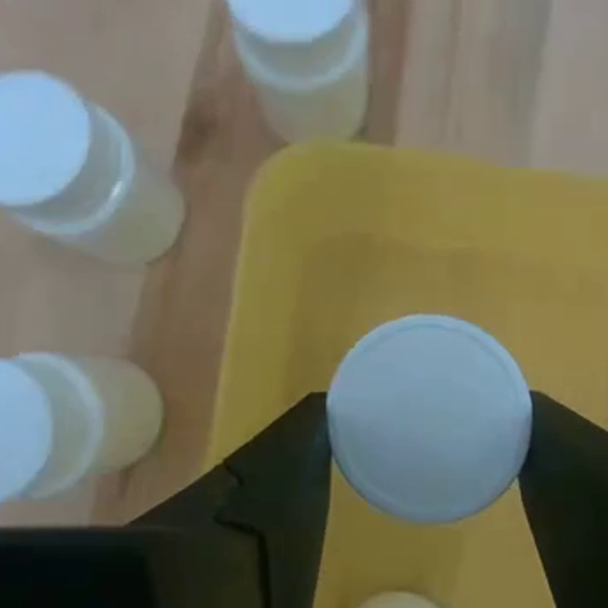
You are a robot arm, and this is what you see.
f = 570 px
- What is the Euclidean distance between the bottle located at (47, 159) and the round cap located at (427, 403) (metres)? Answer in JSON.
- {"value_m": 0.114}
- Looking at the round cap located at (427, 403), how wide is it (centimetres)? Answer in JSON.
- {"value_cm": 3.4}
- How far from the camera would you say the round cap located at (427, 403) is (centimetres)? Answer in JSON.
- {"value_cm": 9.6}
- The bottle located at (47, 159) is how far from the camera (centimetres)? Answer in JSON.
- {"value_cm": 14.1}
